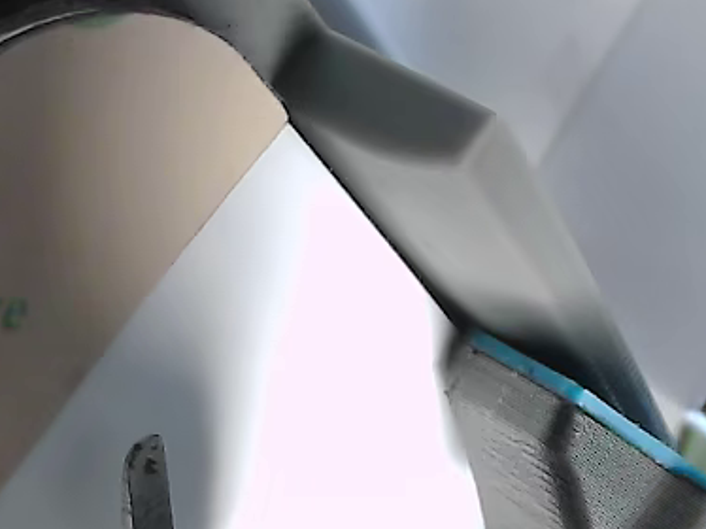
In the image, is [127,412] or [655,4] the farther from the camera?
[655,4]

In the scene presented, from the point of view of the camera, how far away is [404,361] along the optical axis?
0.146m

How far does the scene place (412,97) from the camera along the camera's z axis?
4.44 inches

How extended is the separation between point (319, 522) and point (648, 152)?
0.214 m

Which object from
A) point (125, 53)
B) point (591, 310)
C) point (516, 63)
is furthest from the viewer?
point (516, 63)

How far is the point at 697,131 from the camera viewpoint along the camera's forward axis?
33.2 centimetres

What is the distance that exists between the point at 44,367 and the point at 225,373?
24mm

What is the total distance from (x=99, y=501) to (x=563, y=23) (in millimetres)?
237

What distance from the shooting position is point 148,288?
110 mm

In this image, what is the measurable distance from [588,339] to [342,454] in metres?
0.030

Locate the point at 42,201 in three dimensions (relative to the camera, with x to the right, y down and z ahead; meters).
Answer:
(-0.023, -0.005, 0.096)

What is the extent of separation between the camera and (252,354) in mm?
126

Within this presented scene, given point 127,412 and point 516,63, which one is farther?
point 516,63

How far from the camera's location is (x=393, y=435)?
0.152m

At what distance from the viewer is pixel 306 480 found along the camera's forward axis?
0.470 ft

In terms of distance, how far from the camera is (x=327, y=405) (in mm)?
139

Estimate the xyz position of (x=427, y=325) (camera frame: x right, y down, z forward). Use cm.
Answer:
(0.8, 0.7, 14.6)

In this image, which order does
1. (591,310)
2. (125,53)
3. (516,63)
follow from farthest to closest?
(516,63)
(591,310)
(125,53)

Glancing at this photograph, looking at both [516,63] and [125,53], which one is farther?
[516,63]

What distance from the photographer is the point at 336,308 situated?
133 mm

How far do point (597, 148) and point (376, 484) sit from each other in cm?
20.9

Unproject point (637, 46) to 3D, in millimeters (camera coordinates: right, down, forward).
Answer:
(78, -61, 347)

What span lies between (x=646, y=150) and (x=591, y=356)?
0.676 feet
